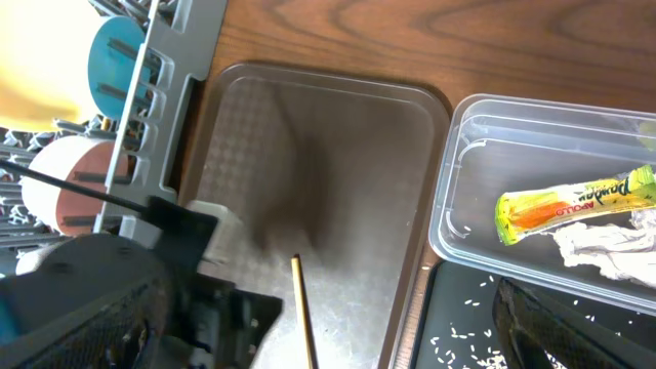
Q: how far away is point 437,117 from the camera in this shot
I need it in mm.
A: ~363 millimetres
Q: How far is point 281,83 from point 609,149, in mm?
A: ~356 millimetres
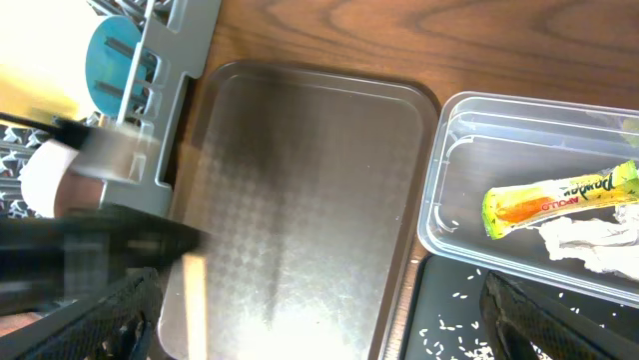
Q: how far away is point 338,129 from the camera in this shot
I need it in mm.
A: ~389 millimetres
Q: How far is point 43,258 from point 557,166, in mm?
A: ~431 millimetres
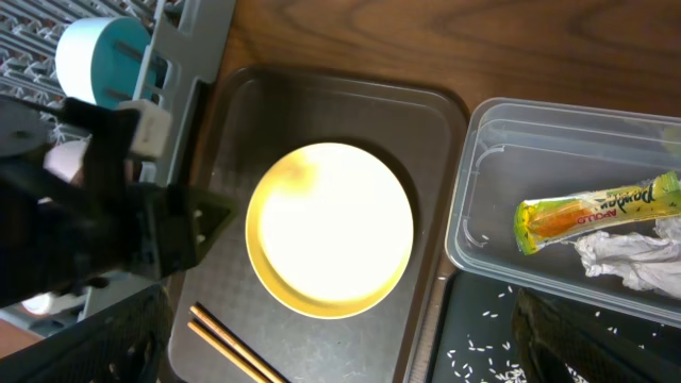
Q: how far away is point 261,223 from the camera in this shot
I need it in mm.
A: ~410 millimetres
Q: How far is point 138,195 from point 261,223, in mm?
A: ~183 millimetres
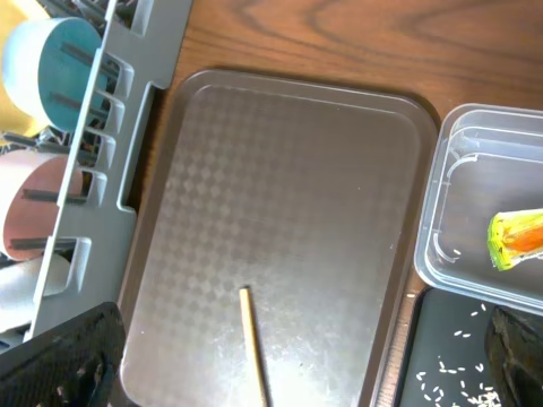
Q: how far away is point 413,206 from the camera in this shot
I need it in mm.
A: ~349 millimetres
Q: How far is point 528,96 from point 295,184, in mm?
A: ~240 millimetres
